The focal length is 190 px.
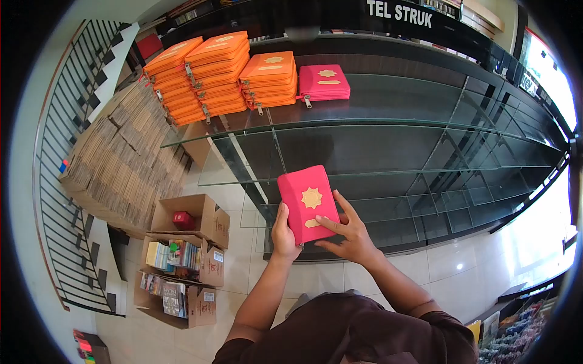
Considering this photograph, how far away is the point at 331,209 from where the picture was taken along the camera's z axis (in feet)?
1.252

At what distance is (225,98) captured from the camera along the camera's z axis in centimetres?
35.7

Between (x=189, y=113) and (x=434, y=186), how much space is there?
131.4cm

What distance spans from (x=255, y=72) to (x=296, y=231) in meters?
0.338

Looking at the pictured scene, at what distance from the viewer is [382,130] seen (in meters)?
0.661

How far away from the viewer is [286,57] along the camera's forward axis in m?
0.357

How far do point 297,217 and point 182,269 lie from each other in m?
1.636

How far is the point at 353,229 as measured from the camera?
35.1cm

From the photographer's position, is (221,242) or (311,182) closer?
(311,182)

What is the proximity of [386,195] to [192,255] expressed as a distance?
5.245 feet

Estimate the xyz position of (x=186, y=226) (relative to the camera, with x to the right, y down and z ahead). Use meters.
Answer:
(-1.137, 0.445, 1.673)

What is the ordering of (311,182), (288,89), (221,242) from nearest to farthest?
(288,89)
(311,182)
(221,242)

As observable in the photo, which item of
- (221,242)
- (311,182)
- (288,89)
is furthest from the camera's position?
(221,242)

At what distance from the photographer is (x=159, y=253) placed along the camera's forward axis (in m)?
1.176

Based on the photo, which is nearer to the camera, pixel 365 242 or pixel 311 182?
pixel 365 242

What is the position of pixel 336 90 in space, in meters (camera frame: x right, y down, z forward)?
(0.085, -0.193, 0.349)

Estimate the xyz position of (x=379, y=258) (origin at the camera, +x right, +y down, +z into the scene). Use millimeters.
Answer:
(180, 164, 353)

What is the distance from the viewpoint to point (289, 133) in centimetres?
68.6

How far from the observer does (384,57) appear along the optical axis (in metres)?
0.393

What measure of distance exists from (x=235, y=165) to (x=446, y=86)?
36.00 inches

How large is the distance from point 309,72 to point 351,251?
1.381 ft

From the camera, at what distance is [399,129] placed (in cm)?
63.7
